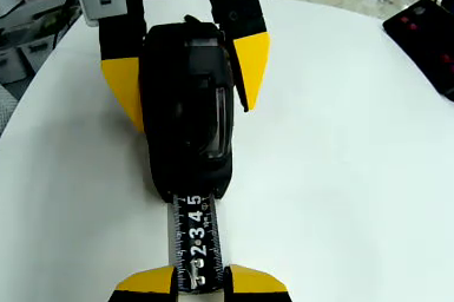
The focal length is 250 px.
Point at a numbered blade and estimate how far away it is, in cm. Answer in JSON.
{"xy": [197, 241], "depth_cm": 12.5}
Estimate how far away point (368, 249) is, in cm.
12.7
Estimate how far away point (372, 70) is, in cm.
25.4
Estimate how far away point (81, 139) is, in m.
0.188
